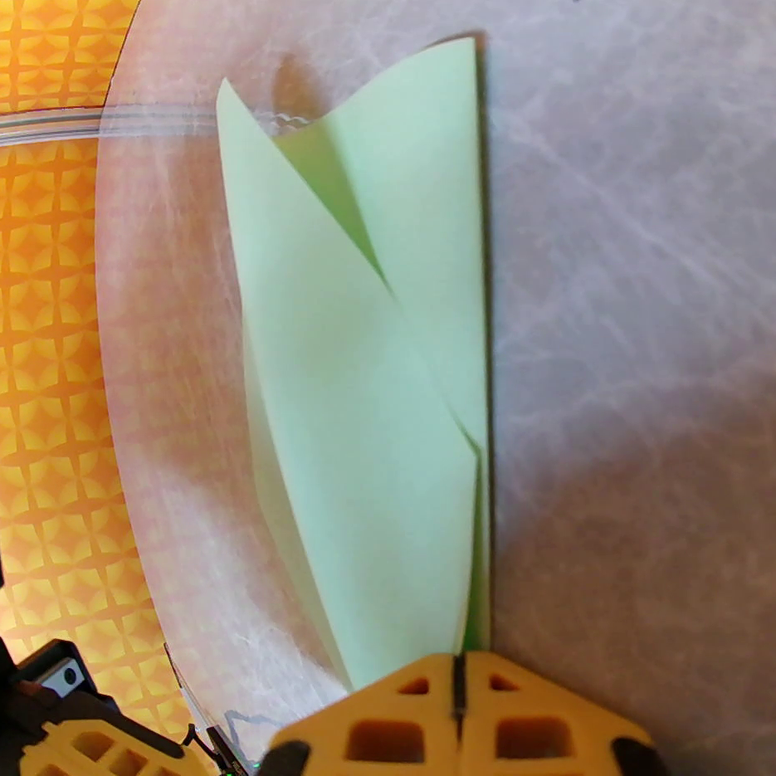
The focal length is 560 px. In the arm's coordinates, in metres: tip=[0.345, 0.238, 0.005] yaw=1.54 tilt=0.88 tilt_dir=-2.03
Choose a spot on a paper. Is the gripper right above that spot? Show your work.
Paper: pixel (357, 228)
Going straight down, the gripper lands at: (472, 652)
Gap right in the picture ≈ -0.024 m
Gap up in the picture ≈ 0.074 m
Picture right, in the arm's axes = (cos(yaw), sin(yaw)) = (cos(1.54), sin(1.54)) = (0.031, 1.000)
Picture up, in the arm's axes = (-sin(yaw), cos(yaw)) = (-1.000, 0.031)
Move = gap right × picture right + gap up × picture up = -0.024 × (0.031, 1.000) + 0.074 × (-1.000, 0.031) = (-0.075, -0.022) m
Target = tip + move = (0.345, 0.238) + (-0.075, -0.022) = (0.270, 0.216) m
Length of the move = √((-0.075)² + (-0.022)²) = 0.078 m
Lined up (within 0.02 m)? 0.078 ≥ 0.02, so no
